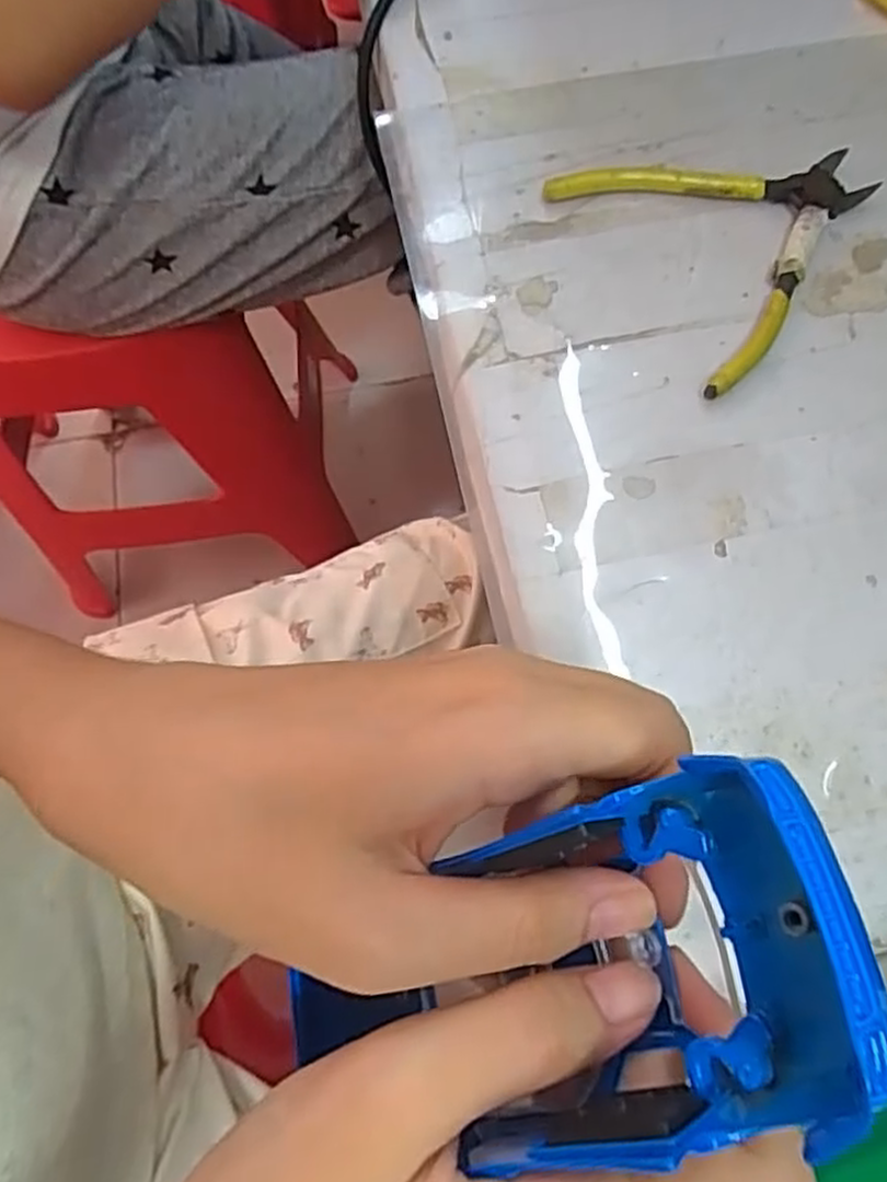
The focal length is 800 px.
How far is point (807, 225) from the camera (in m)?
0.363
